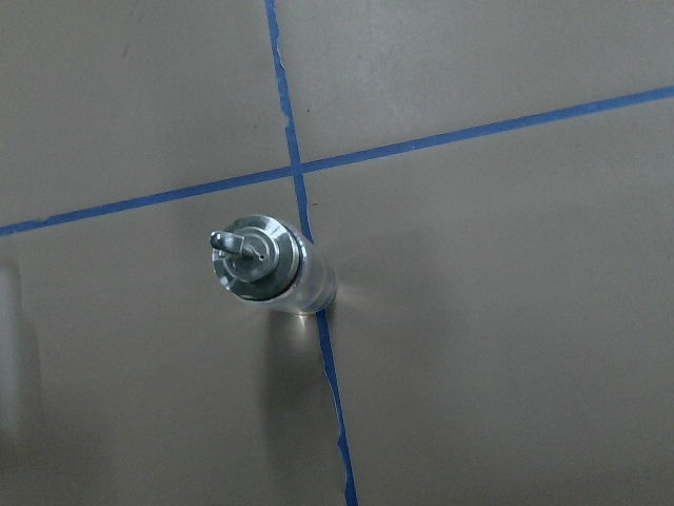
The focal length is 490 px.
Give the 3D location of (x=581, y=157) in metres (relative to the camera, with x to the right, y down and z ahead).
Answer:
(0.224, -0.086, 0.448)

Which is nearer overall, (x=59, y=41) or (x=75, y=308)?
(x=75, y=308)

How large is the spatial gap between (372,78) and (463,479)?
0.38m

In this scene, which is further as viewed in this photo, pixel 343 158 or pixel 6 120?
pixel 6 120

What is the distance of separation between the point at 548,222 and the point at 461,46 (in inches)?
7.48

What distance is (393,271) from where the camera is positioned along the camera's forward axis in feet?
1.47

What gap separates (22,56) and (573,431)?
2.161 ft

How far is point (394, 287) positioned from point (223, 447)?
0.694ft

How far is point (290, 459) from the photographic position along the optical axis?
0.43 m

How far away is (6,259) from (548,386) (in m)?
0.53

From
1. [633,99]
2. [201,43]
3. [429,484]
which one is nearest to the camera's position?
[429,484]

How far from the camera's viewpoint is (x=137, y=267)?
0.47 meters

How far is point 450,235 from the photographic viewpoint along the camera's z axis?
0.45 meters

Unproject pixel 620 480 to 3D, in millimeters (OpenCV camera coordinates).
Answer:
(236, 191, 405)

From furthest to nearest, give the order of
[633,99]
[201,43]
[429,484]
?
[201,43], [633,99], [429,484]

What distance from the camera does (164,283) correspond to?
1.533 ft

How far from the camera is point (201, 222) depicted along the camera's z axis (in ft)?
1.55

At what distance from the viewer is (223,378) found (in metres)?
0.45

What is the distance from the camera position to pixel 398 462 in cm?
42.4

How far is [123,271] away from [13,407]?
165 mm

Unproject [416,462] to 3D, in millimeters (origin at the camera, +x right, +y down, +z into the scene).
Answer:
(68, 183, 422)

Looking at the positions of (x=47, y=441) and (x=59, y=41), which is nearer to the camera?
(x=47, y=441)

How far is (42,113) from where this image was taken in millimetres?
508
